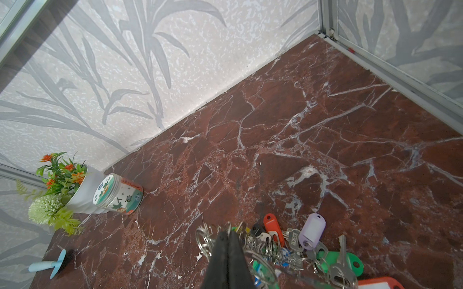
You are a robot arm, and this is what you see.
- Okay, the red tag at x=272, y=222 versus the lilac tag at x=312, y=226: which one's closer to the camera?
- the lilac tag
- Estimate the physical length of the lilac tag at x=312, y=226 from the picture. Measure in cm.
- 4.6 cm
